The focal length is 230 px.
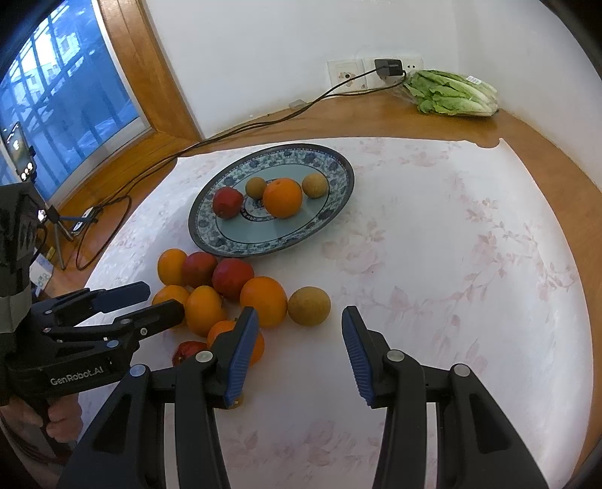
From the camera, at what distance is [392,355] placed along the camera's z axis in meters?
0.070

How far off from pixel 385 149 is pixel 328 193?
118 millimetres

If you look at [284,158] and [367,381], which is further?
[284,158]

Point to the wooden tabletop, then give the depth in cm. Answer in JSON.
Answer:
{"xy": [376, 120], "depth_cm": 33.4}

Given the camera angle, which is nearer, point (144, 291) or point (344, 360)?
point (344, 360)

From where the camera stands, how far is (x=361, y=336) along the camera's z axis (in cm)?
8.2

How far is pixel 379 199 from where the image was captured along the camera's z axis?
20.5 cm

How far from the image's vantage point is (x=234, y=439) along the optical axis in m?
0.108

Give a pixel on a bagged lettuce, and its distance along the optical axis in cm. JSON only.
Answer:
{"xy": [453, 94], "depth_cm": 28.4}

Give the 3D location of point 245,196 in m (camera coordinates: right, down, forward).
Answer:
(-0.062, -0.063, 0.248)

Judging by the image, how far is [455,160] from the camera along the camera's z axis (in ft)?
0.712

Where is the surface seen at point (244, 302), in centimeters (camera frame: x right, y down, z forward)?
(-3.6, 3.2, 14.4)

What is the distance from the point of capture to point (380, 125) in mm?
321

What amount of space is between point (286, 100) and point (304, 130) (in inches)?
6.94

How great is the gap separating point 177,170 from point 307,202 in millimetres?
316

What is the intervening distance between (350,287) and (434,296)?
6.0cm

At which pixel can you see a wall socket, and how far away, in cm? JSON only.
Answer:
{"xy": [346, 75], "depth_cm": 41.9}

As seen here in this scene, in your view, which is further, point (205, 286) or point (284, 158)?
point (284, 158)

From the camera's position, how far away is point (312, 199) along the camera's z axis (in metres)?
0.217

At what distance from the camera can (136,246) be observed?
0.849 ft
